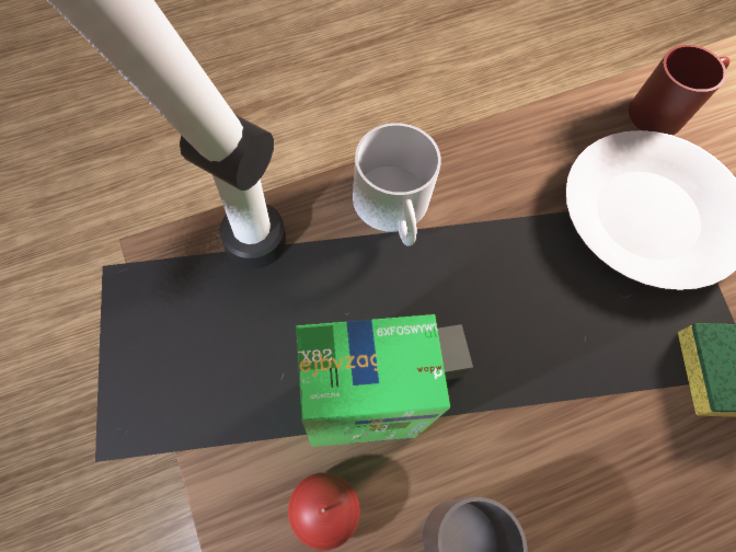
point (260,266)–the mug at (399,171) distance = 8 inches
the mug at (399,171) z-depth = 26 inches
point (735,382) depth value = 22 inches
